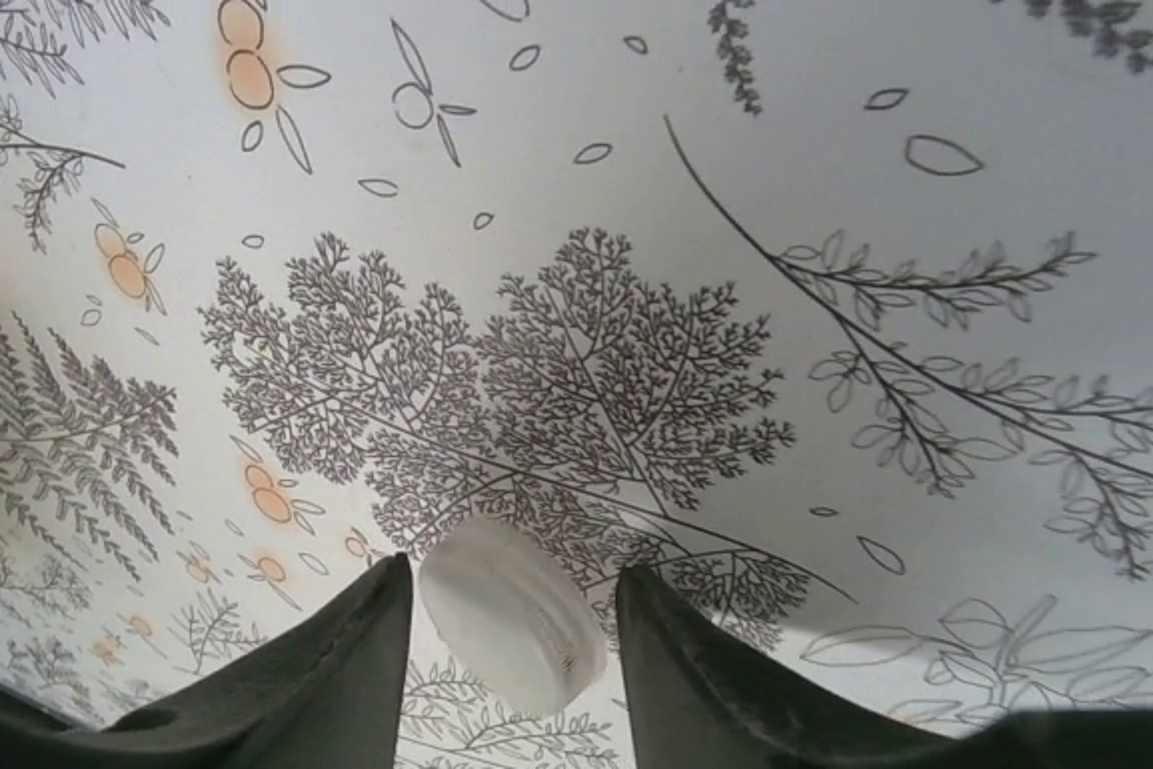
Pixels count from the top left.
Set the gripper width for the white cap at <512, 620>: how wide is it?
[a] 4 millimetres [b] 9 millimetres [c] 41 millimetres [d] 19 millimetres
c

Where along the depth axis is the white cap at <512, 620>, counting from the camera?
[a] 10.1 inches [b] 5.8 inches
b

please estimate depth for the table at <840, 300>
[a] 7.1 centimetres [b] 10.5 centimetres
b

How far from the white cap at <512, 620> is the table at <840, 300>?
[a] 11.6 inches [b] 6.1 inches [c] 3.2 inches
c

